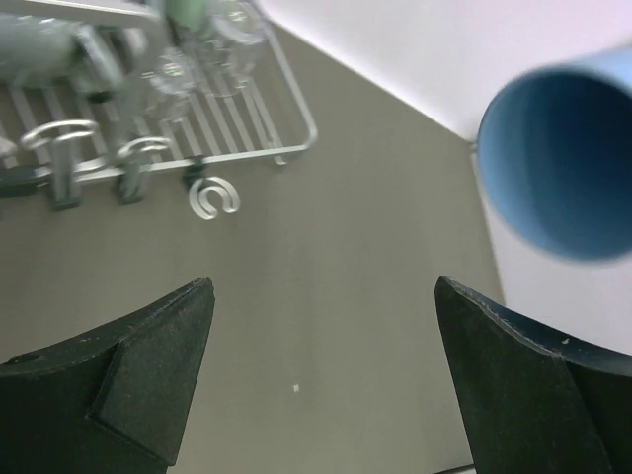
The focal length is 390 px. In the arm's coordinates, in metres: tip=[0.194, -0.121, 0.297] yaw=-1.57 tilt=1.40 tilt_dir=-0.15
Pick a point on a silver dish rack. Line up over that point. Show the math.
Silver dish rack: at (64, 142)
Going straight down, the gripper lands at: (127, 370)
Offset right in the picture ≈ -0.101 m
Offset up in the picture ≈ 0.123 m
Picture right, in the arm's axes = (cos(yaw), sin(yaw)) = (cos(-1.57), sin(-1.57)) = (0.001, -1.000)
Picture up, in the arm's axes = (-sin(yaw), cos(yaw)) = (1.000, 0.001)
Move = offset right × picture right + offset up × picture up = -0.101 × (0.001, -1.000) + 0.123 × (1.000, 0.001) = (0.123, 0.101) m
Target = tip + move = (0.194, -0.121) + (0.123, 0.101) = (0.317, -0.020) m
Length of the move = √(0.123² + 0.101²) = 0.159 m
Lined up already (within 0.02 m)? 0.159 ≥ 0.02, so no
